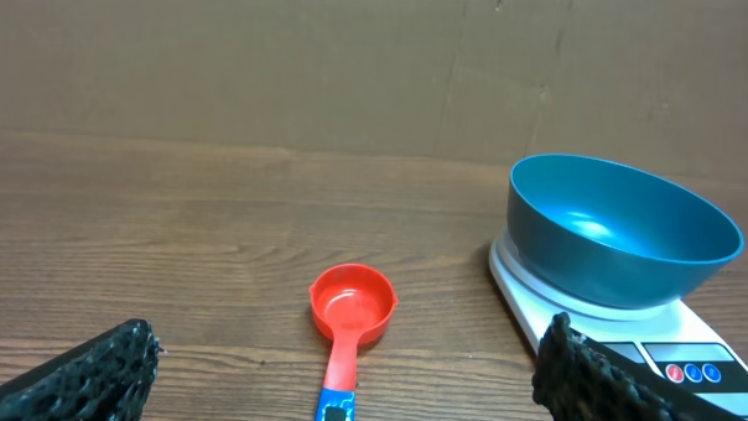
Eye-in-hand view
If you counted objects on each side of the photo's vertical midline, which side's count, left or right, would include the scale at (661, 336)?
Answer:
Right.
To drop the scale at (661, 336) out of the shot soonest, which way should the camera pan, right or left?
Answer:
Left.
